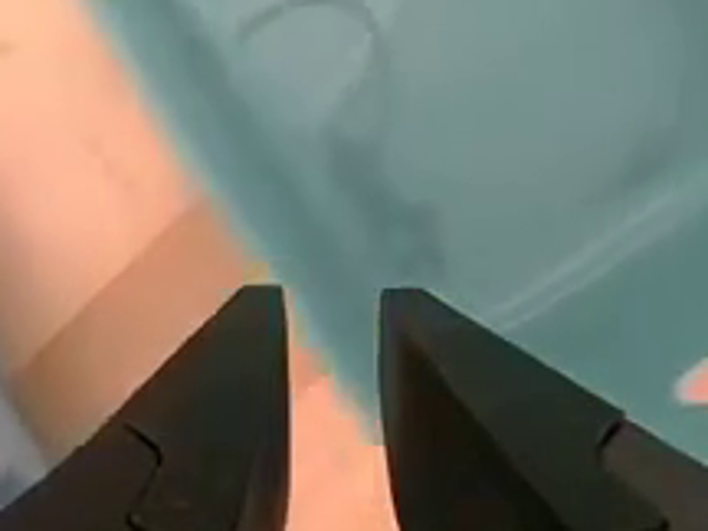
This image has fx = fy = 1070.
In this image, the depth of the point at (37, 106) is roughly 22.7 cm.
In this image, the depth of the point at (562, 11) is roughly 24.2 cm.
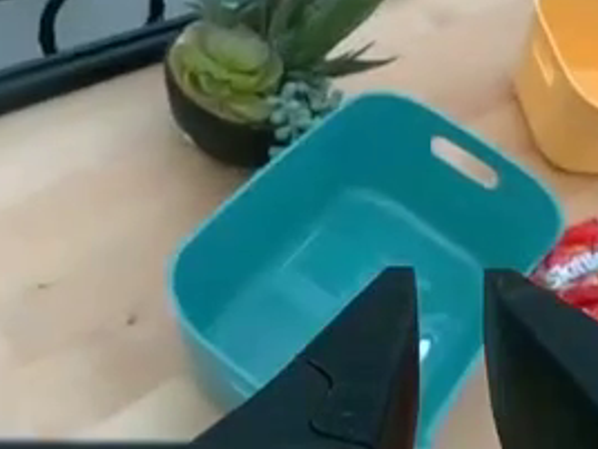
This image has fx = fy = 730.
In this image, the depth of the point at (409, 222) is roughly 47.0 cm.
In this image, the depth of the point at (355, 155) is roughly 45.1 cm.
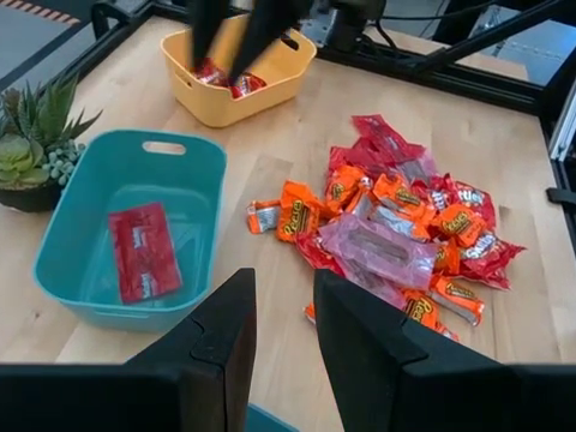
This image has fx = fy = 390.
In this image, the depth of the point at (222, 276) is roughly 40.9 cm.
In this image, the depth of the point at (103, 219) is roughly 41.3 cm.
